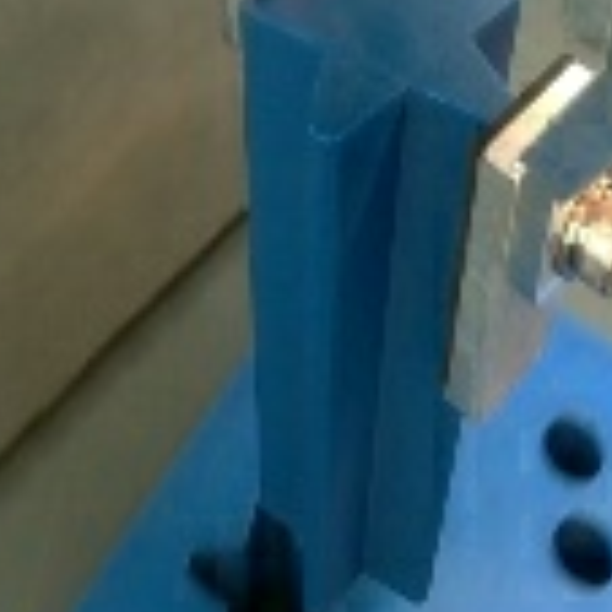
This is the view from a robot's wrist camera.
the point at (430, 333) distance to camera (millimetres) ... 143
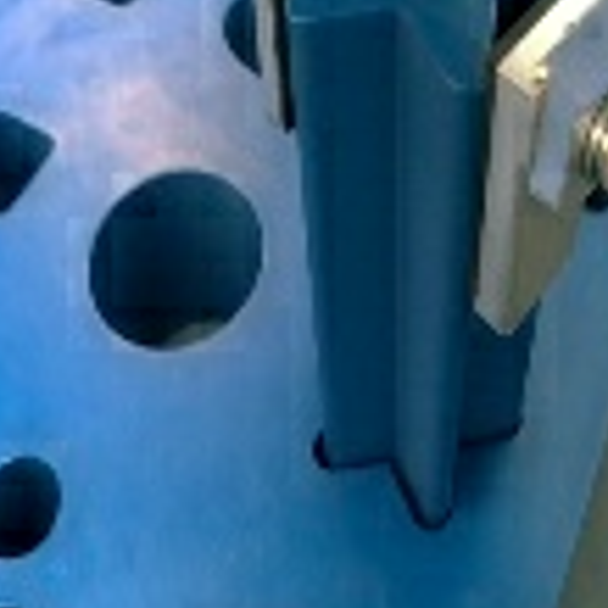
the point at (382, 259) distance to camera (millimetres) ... 146
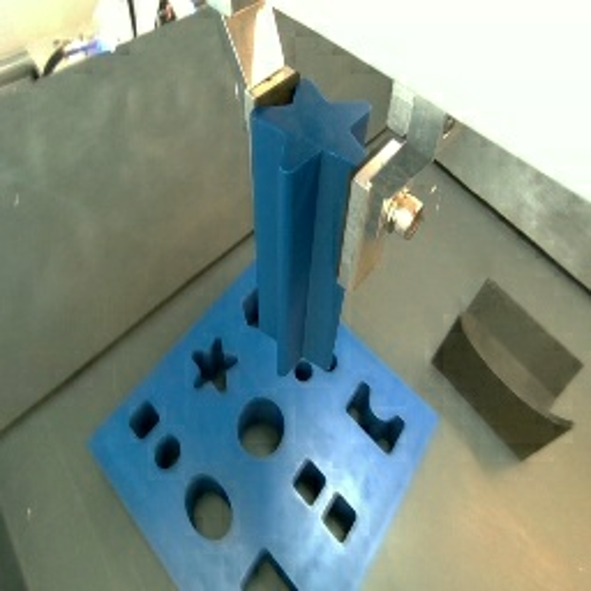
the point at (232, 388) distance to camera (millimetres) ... 339
